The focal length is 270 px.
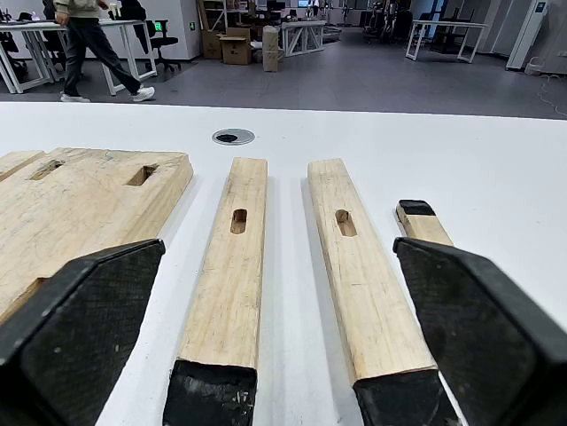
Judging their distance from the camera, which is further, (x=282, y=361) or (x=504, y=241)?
(x=504, y=241)

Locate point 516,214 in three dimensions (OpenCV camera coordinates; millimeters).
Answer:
(221, -14, 253)

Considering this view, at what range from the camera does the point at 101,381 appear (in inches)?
2.47

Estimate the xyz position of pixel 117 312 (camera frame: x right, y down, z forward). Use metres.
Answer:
(-0.043, 0.022, 0.071)

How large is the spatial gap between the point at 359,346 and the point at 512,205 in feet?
0.802

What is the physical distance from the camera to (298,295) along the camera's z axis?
0.179 m

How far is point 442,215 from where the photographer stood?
9.83 inches

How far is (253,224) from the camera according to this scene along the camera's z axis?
198 millimetres

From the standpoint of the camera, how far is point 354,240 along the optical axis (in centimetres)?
19.2

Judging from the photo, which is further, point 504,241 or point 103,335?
point 504,241

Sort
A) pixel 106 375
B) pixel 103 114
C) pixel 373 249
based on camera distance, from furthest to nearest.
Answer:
pixel 103 114, pixel 373 249, pixel 106 375

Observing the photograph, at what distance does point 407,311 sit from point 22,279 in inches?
8.33

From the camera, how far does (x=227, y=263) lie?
0.550ft

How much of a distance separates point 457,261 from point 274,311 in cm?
12.2

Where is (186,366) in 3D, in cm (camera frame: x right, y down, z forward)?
(-4.2, 6.0, 11.9)

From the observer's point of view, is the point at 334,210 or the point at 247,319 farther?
the point at 334,210

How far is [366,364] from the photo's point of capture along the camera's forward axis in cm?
12.5

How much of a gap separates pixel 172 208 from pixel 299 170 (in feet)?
0.475

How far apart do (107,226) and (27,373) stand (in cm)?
15.9

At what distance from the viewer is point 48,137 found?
1.208 ft

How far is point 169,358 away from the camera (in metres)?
0.145

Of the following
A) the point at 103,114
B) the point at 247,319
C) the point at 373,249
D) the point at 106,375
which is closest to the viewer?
the point at 106,375

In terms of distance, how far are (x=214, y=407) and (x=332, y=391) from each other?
60 millimetres
